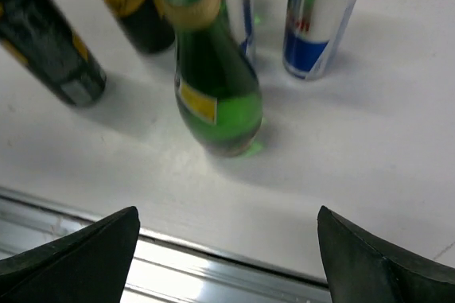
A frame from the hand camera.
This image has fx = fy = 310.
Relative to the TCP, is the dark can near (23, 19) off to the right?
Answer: no
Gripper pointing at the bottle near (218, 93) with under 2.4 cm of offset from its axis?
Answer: yes
